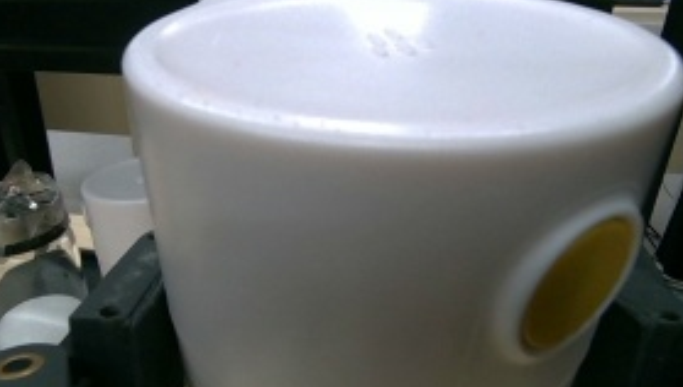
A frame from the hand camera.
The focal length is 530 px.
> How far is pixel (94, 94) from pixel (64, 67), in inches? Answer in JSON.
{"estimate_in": 59}
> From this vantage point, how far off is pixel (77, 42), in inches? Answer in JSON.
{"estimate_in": 13}
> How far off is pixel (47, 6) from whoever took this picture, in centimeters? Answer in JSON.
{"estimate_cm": 33}
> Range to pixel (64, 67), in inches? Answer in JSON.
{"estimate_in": 14}
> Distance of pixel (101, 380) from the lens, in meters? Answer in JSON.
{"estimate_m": 0.07}
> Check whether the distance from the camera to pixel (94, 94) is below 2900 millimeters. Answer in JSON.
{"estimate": true}
